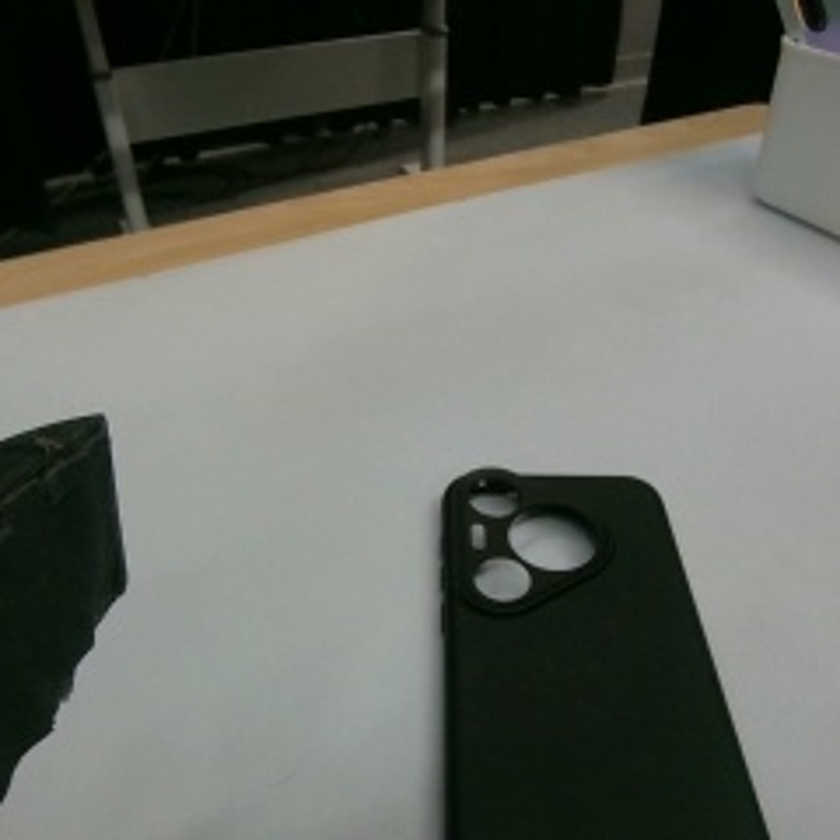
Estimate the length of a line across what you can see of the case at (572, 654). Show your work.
Physical size ≈ 7.6 cm
Edges: (446, 654), (708, 654)
Apparent size = 708 - 446 = 262 px
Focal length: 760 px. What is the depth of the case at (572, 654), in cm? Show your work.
Depth = focal length · physical size / apparent size = 760 · 7.6 / 262 = 22.0 cm
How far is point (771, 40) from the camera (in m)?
1.310
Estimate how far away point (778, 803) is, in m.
0.194
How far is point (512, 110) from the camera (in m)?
2.532
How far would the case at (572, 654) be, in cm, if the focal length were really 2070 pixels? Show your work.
Depth = focal length · physical size / apparent size = 2070 · 7.6 / 262 = 60.0 cm
